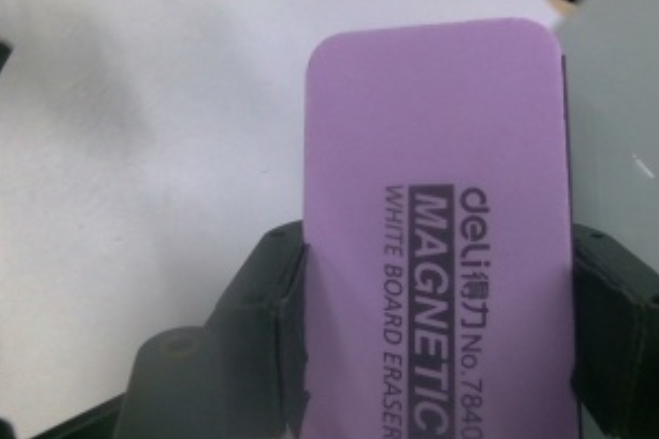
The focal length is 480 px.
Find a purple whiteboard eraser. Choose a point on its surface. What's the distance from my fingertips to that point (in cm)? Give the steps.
Where the fingertips would meet: pixel (425, 256), depth ≈ 11.2 cm
Purple whiteboard eraser: pixel (442, 411), depth ≈ 7.3 cm
Forward = object depth − fingertip depth = 7.3 − 11.2 = -3.9 cm
Right of the fingertips ≈ 0.0 cm
Down from the fingertips ≈ 2.1 cm
Total distance = √(forward² + right² + down²) = √((-3.9)² + 0.0² + 2.1²) = 4.4 cm
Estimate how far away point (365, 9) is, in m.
0.312
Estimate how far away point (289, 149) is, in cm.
21.3
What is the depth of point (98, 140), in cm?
18.3
